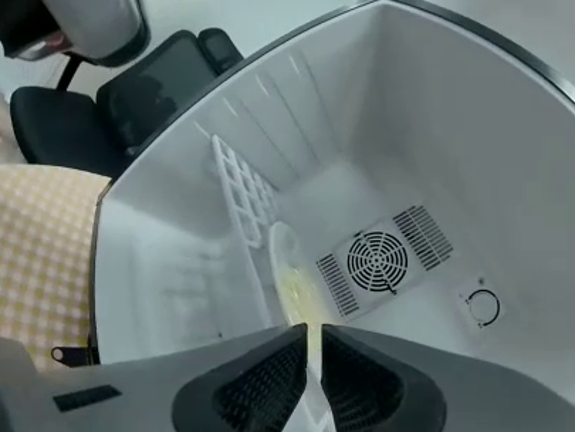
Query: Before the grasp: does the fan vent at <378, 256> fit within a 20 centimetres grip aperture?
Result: yes
